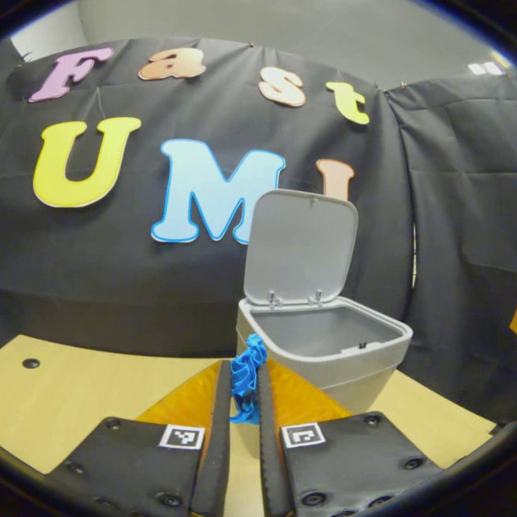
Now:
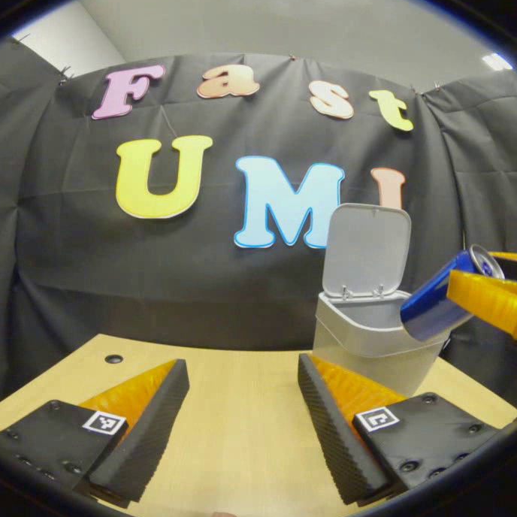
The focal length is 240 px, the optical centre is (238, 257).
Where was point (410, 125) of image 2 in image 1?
[366, 119]
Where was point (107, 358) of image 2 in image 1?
[25, 362]
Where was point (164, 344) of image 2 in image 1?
[83, 348]
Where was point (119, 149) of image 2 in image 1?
[44, 132]
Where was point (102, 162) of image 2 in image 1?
[26, 146]
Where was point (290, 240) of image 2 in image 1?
[216, 234]
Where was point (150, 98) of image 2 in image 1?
[90, 80]
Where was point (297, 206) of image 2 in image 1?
[227, 195]
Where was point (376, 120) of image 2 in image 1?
[330, 111]
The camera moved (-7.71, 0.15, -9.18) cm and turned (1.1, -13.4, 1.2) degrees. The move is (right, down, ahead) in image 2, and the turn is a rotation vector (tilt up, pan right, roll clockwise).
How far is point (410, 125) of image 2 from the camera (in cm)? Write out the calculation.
In image 1: (366, 119)
Lens distortion: too large to triangulate
Depth ≈ 81.1 cm
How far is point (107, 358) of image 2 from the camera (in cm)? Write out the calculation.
In image 1: (25, 362)
Lens distortion: too large to triangulate
Depth ≈ 64.3 cm
